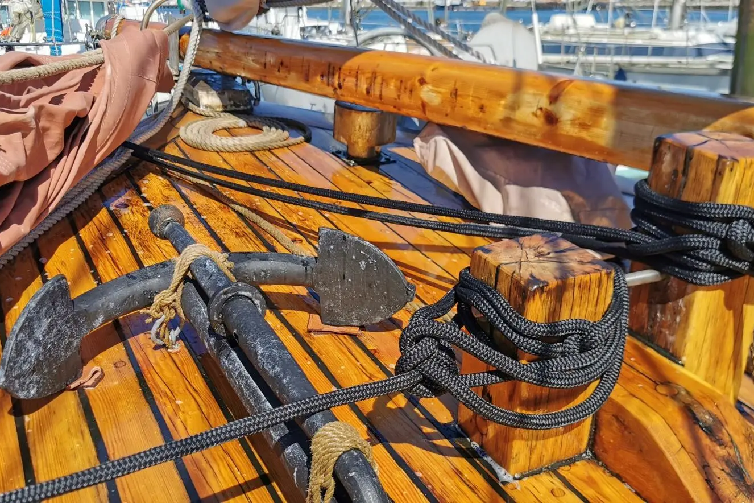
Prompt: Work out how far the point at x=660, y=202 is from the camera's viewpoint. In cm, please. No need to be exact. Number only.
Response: 89

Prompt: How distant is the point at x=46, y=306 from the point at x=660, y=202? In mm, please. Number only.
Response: 689

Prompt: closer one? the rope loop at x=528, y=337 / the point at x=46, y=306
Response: rope loop at x=528, y=337

